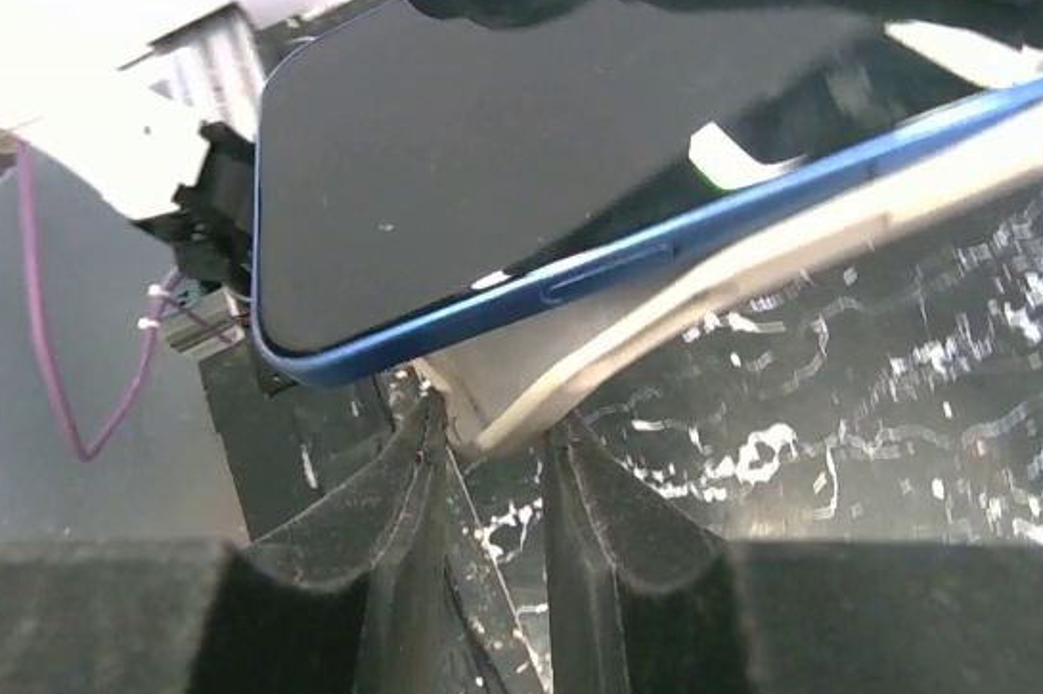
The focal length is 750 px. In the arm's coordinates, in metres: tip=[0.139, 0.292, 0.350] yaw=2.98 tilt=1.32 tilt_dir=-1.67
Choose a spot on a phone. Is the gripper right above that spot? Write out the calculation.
Phone: at (508, 140)
Going straight down, the gripper lands at: (500, 417)
Error right in the picture ≈ 0.015 m
Error up in the picture ≈ 0.020 m
Picture right, in the arm's axes = (cos(yaw), sin(yaw)) = (cos(2.98), sin(2.98)) = (-0.987, 0.161)
Picture up, in the arm's axes = (-sin(yaw), cos(yaw)) = (-0.161, -0.987)
Move = error right * picture right + error up * picture up = 0.015 * (-0.987, 0.161) + 0.020 * (-0.161, -0.987) = (-0.018, -0.017) m
Goal = tip + move = (0.139, 0.292) + (-0.018, -0.017) = (0.121, 0.275) m
Length of the move = sqrt((-0.018)^2 + (-0.017)^2) = 0.025 m
Lined up (within 0.02 m)? 0.025 >= 0.02, so no
